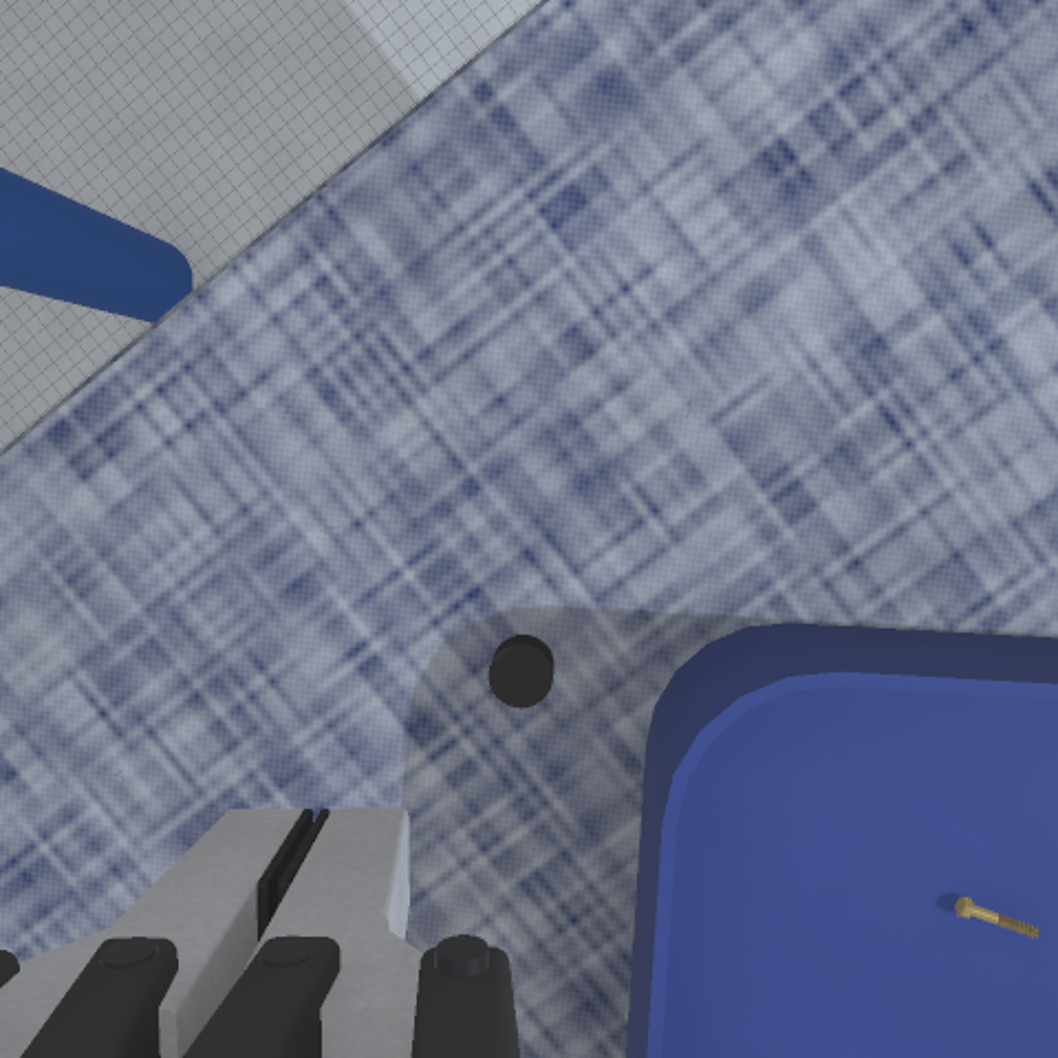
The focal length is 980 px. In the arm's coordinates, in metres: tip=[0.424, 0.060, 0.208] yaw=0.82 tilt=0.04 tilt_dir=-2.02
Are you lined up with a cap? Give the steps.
Cap: pixel (521, 671)
Spot straight below the gripper: (452, 637)
Gap right in the picture ≈ 0.020 m
Gap up in the picture ≈ -0.006 m
Picture right, in the arm's axes = (cos(yaw), sin(yaw)) = (cos(0.82), sin(0.82)) = (0.682, 0.731)
Picture up, in the arm's axes = (-sin(yaw), cos(yaw)) = (-0.731, 0.682)
Move = gap right · picture right + gap up · picture up = 0.020 · (0.682, 0.731) + (-0.006) · (-0.731, 0.682) = (0.018, 0.011) m
New position = tip + move = (0.424, 0.060) + (0.018, 0.011) = (0.442, 0.071) m
Distance to move = √(0.018² + 0.011²) = 0.021 m
Lined up (within 0.02 m)? 0.021 ≥ 0.02, so no
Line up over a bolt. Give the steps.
Bolt: pixel (992, 918)
Spot straight below the gripper: (452, 637)
Gap right in the picture ≈ 0.141 m
Gap up in the picture ≈ -0.072 m
Picture right, in the arm's axes = (cos(yaw), sin(yaw)) = (cos(0.82), sin(0.82)) = (0.682, 0.731)
Picture up, in the arm's axes = (-sin(yaw), cos(yaw)) = (-0.731, 0.682)
Move = gap right · picture right + gap up · picture up = 0.141 · (0.682, 0.731) + (-0.072) · (-0.731, 0.682) = (0.149, 0.054) m
New position = tip + move = (0.424, 0.060) + (0.149, 0.054) = (0.573, 0.114) m
Distance to move = √(0.149² + 0.054²) = 0.158 m
Already lined up (within 0.02 m)? 0.158 ≥ 0.02, so no
